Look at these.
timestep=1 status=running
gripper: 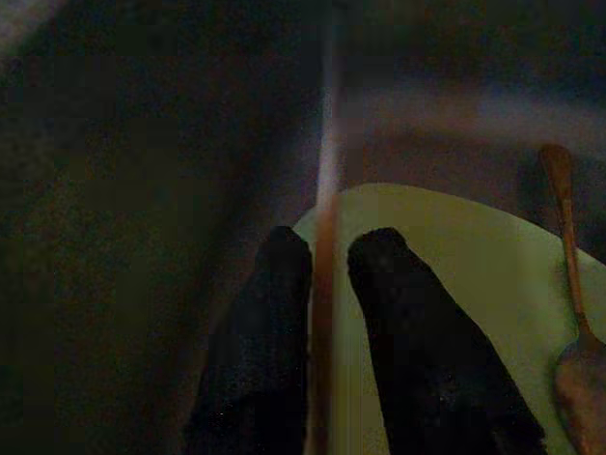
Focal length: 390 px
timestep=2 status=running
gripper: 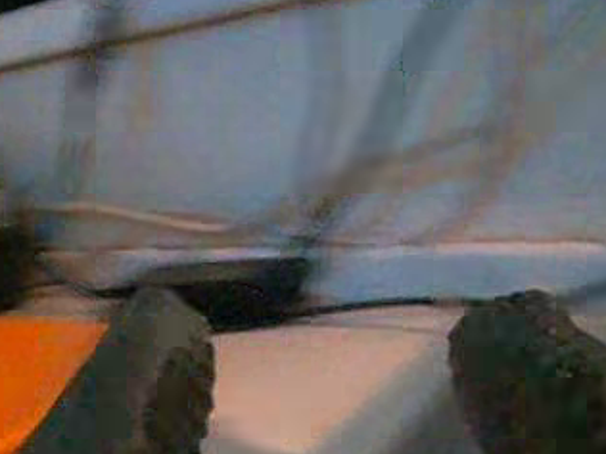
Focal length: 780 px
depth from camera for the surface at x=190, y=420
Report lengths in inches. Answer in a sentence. Measured from the camera, the surface at x=190, y=420 is 3.1 inches away.
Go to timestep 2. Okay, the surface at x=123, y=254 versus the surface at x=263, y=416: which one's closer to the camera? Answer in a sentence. In the comparison between the surface at x=123, y=254 and the surface at x=263, y=416, the closer to the camera is the surface at x=263, y=416.
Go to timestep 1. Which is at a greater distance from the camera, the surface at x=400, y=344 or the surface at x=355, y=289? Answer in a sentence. Of the surface at x=400, y=344 and the surface at x=355, y=289, the more distant from the viewpoint is the surface at x=355, y=289.
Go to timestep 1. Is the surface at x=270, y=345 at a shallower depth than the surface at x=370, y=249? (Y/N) Y
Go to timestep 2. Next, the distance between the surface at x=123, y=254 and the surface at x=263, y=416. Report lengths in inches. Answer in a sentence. The direct distance between the surface at x=123, y=254 and the surface at x=263, y=416 works out to 11.1 inches.
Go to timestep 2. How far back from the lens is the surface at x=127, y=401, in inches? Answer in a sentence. The range from the camera to the surface at x=127, y=401 is 2.8 inches.
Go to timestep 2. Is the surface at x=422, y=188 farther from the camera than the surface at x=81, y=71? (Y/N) N
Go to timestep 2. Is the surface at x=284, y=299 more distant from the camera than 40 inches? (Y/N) N
